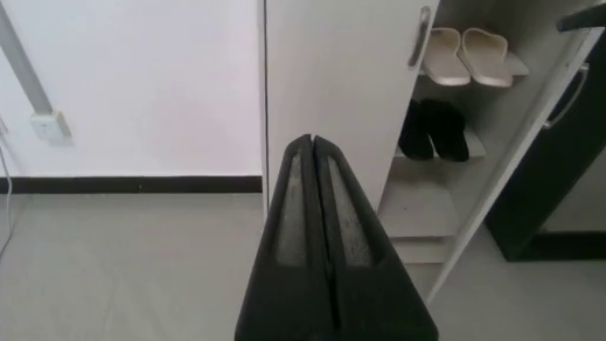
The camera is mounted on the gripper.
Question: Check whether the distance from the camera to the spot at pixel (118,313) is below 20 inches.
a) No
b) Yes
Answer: a) No

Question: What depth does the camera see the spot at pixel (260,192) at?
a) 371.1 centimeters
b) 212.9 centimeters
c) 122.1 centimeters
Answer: c) 122.1 centimeters

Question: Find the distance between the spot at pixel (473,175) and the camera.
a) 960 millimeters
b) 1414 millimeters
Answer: a) 960 millimeters

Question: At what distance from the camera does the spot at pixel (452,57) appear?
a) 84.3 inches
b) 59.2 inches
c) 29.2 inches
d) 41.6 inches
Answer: c) 29.2 inches

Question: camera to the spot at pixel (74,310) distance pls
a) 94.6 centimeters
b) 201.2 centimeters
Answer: a) 94.6 centimeters

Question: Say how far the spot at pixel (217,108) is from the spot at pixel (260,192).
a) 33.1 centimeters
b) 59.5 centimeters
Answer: a) 33.1 centimeters

